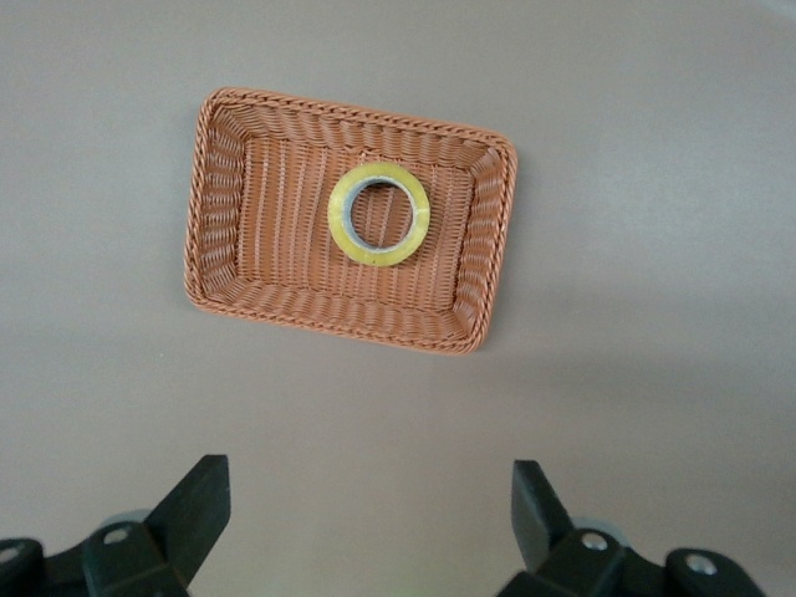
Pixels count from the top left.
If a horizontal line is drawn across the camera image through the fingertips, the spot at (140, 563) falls below it.
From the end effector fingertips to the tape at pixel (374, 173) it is 410 mm.
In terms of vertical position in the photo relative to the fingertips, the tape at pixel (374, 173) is further up.
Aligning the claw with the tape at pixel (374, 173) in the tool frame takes 19 mm to the left and 171 mm up.
